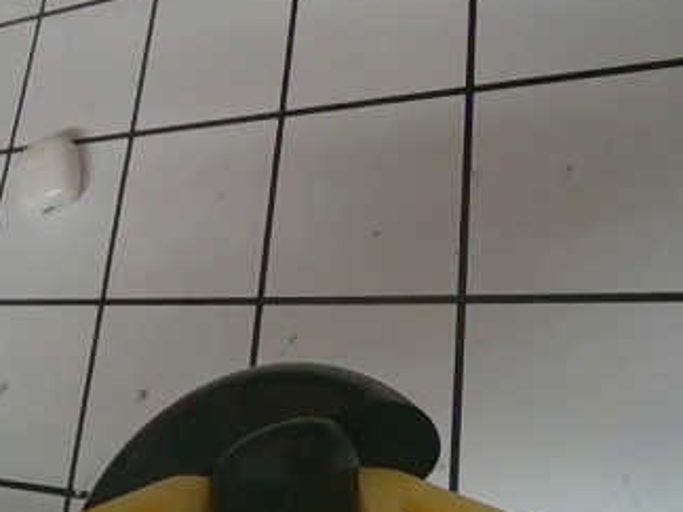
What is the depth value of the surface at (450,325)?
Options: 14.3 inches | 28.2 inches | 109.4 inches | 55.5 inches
14.3 inches
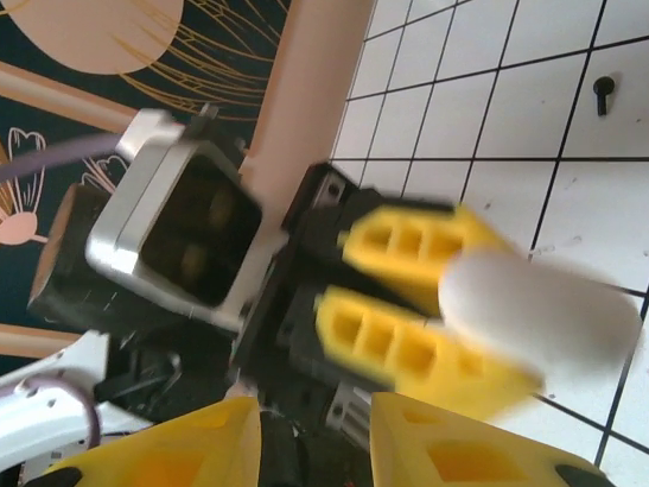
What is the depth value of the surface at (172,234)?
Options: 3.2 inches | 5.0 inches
5.0 inches
